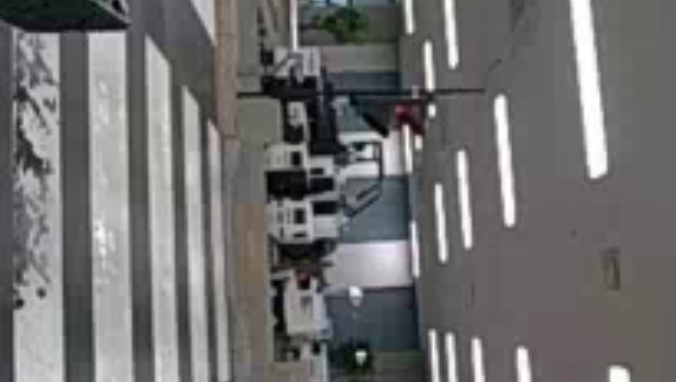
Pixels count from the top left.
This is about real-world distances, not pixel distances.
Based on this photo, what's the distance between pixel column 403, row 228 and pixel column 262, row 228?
About 5.79 metres.
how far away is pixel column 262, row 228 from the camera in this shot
About 7.95 metres.
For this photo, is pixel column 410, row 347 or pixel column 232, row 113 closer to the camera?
Pixel column 232, row 113.
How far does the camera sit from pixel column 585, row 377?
About 4.76 metres.
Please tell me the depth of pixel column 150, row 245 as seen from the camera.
About 4.13 metres.
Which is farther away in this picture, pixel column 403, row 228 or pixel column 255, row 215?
Pixel column 403, row 228.
